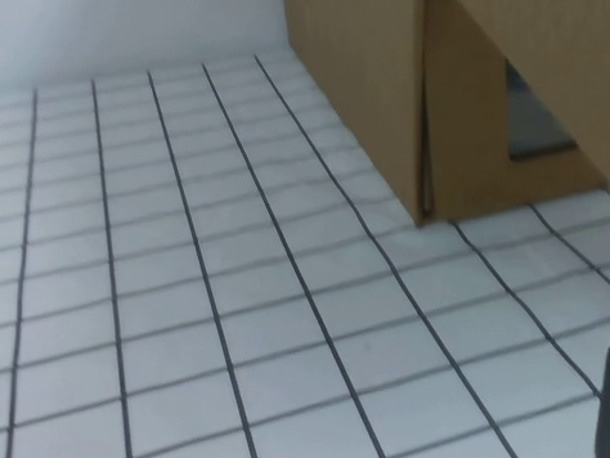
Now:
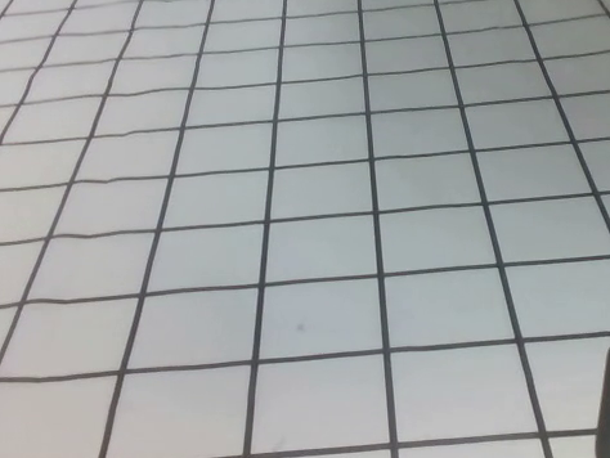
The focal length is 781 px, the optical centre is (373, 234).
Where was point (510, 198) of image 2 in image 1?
[271, 415]
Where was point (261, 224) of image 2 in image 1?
out of view
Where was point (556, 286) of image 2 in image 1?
out of view
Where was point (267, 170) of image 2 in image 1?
[5, 430]
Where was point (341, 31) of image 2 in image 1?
[88, 252]
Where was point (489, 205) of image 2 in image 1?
[250, 427]
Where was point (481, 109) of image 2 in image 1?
[238, 319]
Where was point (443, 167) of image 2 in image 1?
[201, 392]
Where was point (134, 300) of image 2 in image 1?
out of view
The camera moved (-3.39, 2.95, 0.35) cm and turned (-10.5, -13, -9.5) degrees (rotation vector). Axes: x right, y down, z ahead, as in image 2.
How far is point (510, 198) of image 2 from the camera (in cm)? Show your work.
Match in image 1: (271, 415)
Lens distortion: small
Without the rotation = (271, 415) rotated by (10.5, 13, 9.5) degrees = (433, 264)
Shift in x = 433 - 510 = -77 px
Pixels from centre = 433 - 373 = 60 px
Depth = (focal length × move right - pixels from centre × move ahead) / shift = (781 × (-3.39) - 60 × 0.35) / (-77) = (-2647.59 - 21) / (-77) = -2668.59 / (-77) = 34.7 cm
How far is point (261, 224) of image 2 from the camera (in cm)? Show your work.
Match in image 1: out of view, so can't triangulate
Estimated depth ≈ 35.1 cm
